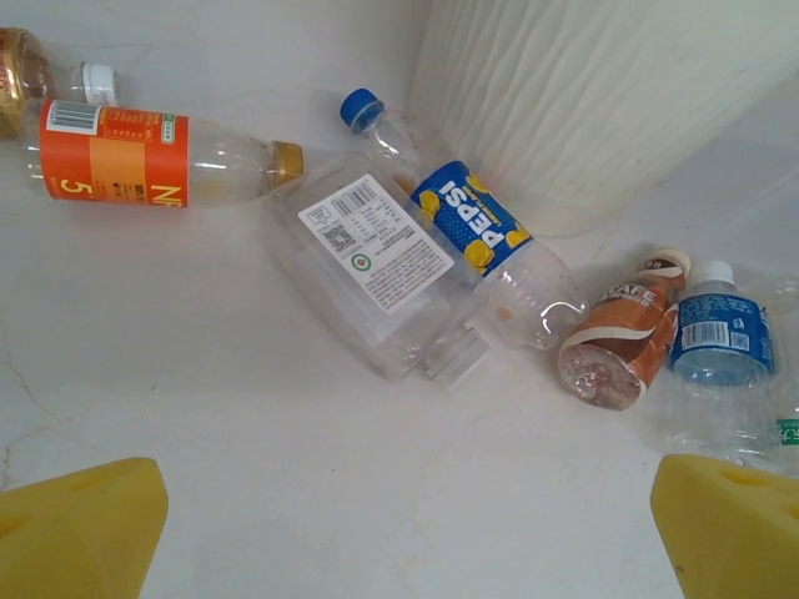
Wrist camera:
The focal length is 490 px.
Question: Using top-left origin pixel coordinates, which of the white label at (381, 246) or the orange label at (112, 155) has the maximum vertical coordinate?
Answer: The white label

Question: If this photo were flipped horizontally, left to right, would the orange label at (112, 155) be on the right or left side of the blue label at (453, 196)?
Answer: Right

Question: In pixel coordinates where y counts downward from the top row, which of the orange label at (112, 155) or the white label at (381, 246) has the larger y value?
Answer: The white label

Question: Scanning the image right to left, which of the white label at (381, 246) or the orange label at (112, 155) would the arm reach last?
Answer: The orange label

